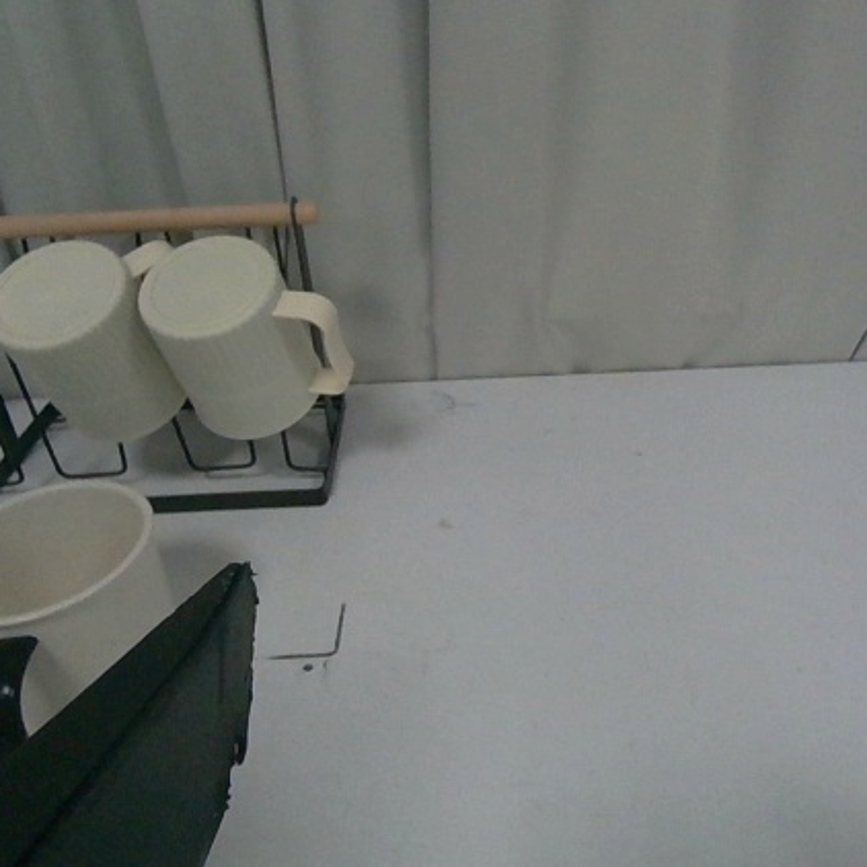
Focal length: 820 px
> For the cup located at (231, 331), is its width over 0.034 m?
yes
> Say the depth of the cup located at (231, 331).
41.9 cm
